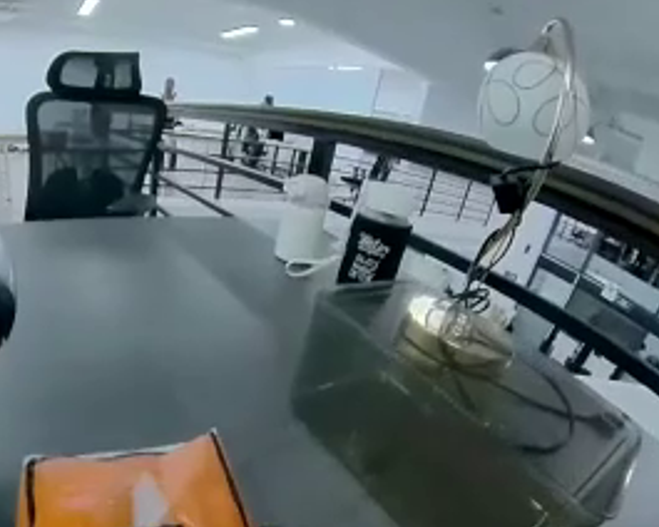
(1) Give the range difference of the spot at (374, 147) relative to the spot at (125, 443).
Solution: About 0.735 meters
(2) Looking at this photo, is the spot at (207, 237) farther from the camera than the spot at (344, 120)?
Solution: No
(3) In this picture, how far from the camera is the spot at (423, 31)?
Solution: About 4.686 meters
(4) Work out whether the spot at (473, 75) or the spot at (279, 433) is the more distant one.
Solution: The spot at (473, 75)
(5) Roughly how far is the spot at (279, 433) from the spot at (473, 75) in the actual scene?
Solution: About 6.299 meters
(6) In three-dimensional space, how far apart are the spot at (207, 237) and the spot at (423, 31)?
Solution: About 5.146 meters
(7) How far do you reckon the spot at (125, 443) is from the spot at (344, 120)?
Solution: About 0.935 meters
